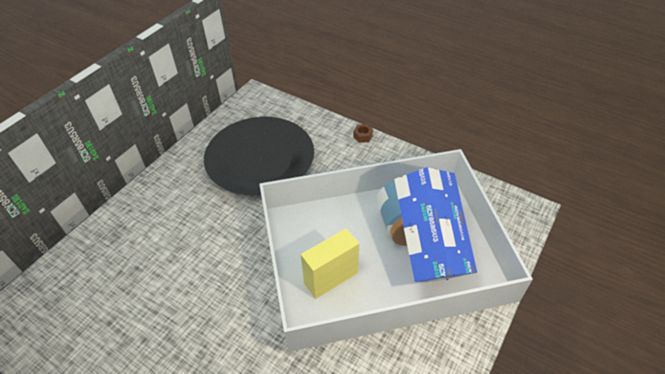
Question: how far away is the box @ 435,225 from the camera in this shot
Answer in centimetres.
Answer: About 76.4 cm

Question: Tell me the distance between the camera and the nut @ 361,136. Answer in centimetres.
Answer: About 108.9 cm

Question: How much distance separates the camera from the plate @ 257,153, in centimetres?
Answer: About 108.0 cm

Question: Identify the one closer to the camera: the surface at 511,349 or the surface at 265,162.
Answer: The surface at 265,162

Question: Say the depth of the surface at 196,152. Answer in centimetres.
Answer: About 109.1 cm

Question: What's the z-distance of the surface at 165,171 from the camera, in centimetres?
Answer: About 105.4 cm

